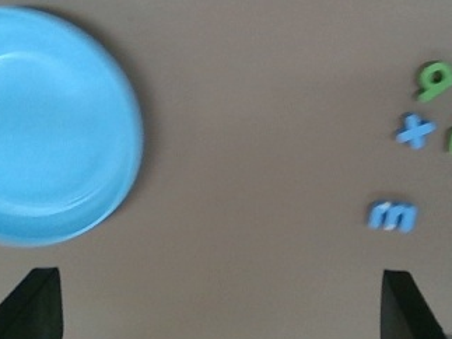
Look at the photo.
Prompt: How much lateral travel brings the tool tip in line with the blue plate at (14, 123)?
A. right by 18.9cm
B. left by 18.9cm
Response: B.

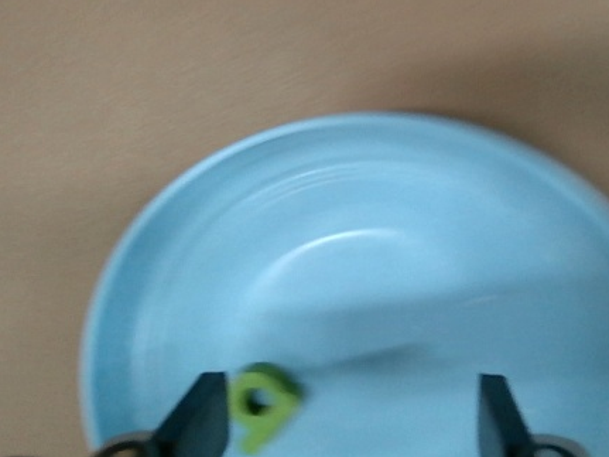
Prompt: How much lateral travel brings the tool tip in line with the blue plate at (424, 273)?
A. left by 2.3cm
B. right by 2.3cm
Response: B.

